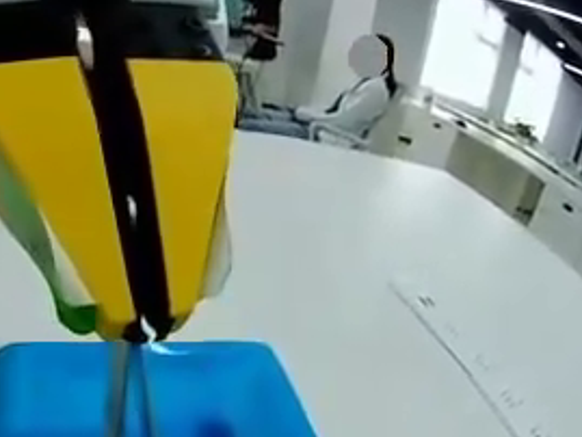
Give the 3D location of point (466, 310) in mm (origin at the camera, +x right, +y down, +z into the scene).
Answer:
(186, 85, 442)

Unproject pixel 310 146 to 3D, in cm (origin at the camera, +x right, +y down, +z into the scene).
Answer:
(4.0, -13.4, 85.2)

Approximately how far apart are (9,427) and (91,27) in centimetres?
15.1

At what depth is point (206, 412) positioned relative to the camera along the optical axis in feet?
0.677

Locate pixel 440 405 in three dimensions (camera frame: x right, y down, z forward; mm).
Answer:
(114, 123, 294)

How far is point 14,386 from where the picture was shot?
0.143 m

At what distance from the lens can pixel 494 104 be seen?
17.997 ft

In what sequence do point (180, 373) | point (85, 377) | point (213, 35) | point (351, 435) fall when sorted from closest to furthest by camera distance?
point (213, 35) < point (85, 377) < point (180, 373) < point (351, 435)

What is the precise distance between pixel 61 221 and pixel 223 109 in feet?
0.128

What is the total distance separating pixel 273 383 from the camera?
0.629ft

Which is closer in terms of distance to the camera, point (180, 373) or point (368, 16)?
point (180, 373)

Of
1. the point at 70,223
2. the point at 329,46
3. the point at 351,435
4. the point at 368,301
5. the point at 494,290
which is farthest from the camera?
the point at 329,46

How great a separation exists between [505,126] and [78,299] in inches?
238.76

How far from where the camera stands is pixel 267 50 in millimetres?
2405

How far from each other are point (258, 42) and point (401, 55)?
2.207 meters

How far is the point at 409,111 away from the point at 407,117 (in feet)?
0.215

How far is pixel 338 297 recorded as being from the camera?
378mm

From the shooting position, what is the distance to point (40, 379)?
0.153 metres

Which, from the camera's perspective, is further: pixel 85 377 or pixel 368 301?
pixel 368 301

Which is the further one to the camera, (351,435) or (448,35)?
(448,35)

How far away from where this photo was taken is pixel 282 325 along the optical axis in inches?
12.43

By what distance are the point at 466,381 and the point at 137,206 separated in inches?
13.09

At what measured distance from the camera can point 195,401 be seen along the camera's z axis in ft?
0.662
